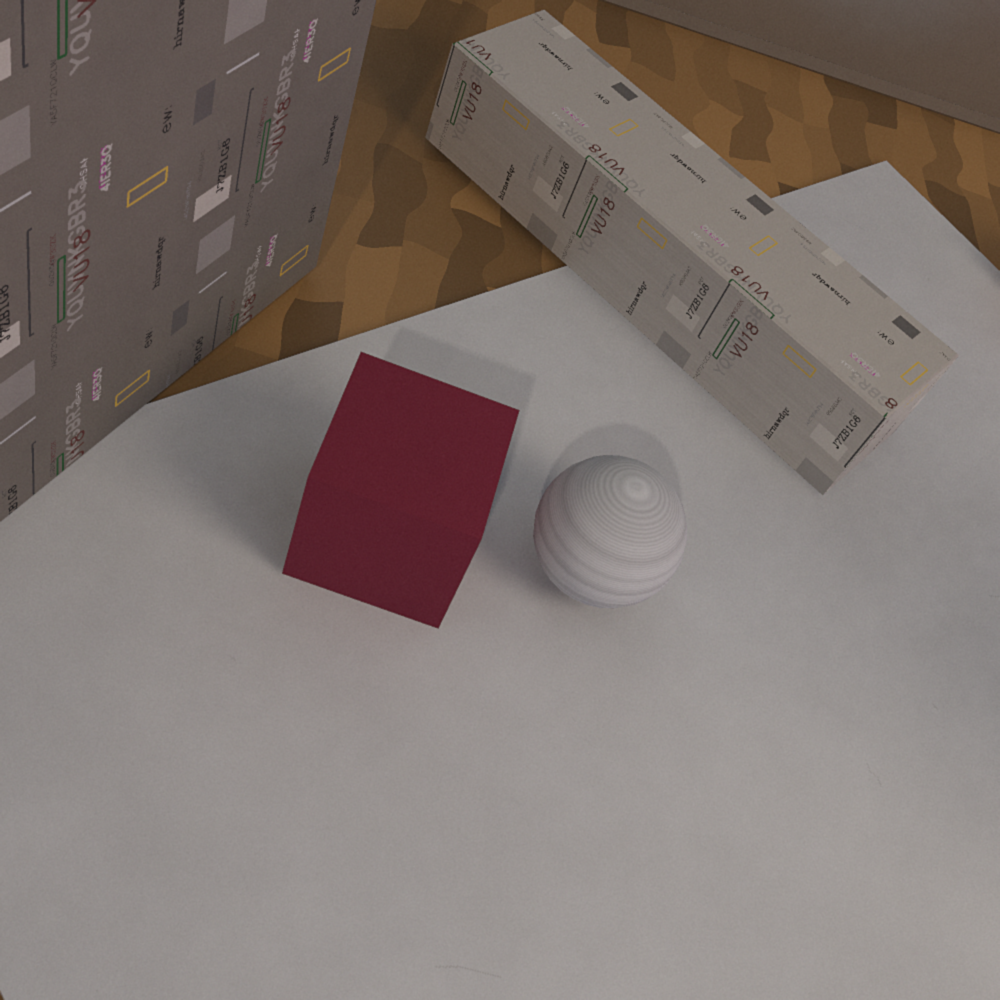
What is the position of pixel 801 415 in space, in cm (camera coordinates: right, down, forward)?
(9.7, -2.7, 40.4)

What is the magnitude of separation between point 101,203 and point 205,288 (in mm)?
72

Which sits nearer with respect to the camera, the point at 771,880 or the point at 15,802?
the point at 15,802

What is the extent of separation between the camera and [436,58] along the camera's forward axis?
49.8 cm

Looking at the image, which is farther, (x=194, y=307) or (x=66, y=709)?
(x=194, y=307)

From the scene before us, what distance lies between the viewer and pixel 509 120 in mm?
430

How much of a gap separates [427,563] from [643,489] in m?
0.06

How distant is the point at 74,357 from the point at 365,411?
0.236ft

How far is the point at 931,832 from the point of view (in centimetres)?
35.1

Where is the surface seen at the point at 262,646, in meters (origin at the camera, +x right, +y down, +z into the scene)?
(-0.062, 0.038, 0.327)

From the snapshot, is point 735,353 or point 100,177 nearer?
point 100,177

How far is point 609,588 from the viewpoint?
0.34 meters

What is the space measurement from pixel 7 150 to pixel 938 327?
35.9cm

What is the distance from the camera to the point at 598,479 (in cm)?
33.7

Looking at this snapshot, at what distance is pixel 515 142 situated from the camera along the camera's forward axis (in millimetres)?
433

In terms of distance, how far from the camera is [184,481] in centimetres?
34.9

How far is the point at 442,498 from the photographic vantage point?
1.027ft

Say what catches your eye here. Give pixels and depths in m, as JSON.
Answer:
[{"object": "box", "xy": [685, 246], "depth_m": 0.403}]
